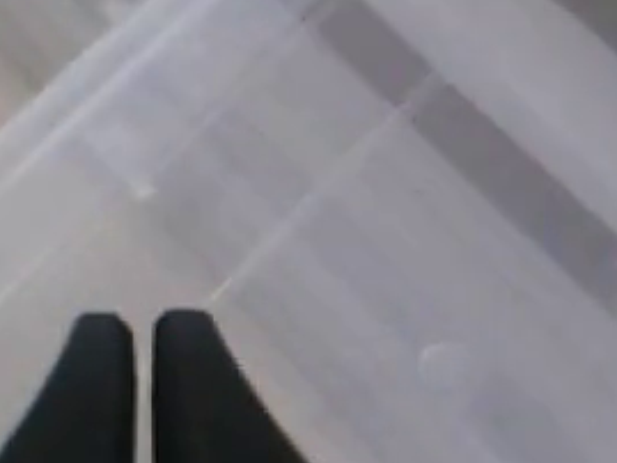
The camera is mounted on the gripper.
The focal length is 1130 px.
[request] Need to know if point [258, 95] is further from the camera than point [514, 17]. Reply YES or NO.
[reply] YES
[request] Which is the more faraway one, point [384, 244] or point [329, 26]?
[reply] point [384, 244]
[request] I need to know which is nearer the camera, point [26, 90] or point [361, 255].
[reply] That would be point [361, 255].
[request] Report the depth value at point [482, 8].
[reply] It's 21.3 cm away.
[request] How far does point [514, 17] sit from point [26, 90]?
[reply] Estimated: 19.3 cm.
[request] How far from point [384, 244] is point [258, 95]?
[reply] It comes to 4.5 cm.
[request] Find the real distance, not the image one, between point [361, 255] and point [329, 26].
[reply] The distance is about 7.0 cm.
